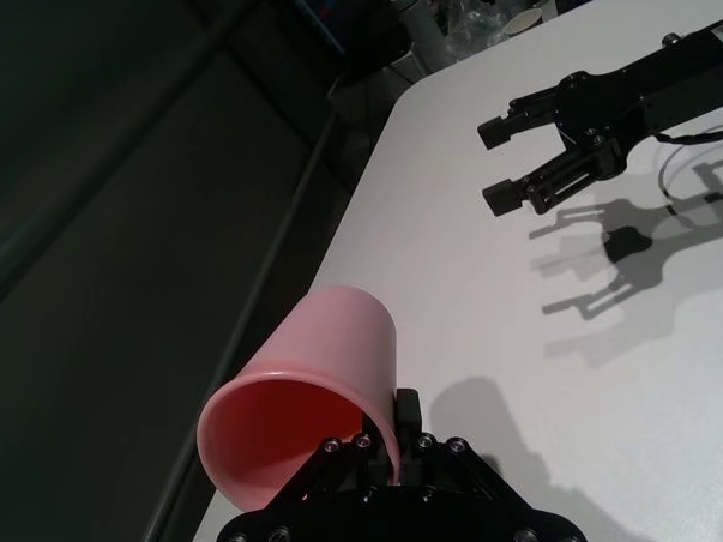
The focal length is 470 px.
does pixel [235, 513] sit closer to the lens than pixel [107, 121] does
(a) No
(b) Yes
b
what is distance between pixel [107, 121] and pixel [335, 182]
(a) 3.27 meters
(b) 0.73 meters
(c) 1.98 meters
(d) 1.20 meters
b
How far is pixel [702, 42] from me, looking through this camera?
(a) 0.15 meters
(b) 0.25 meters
b
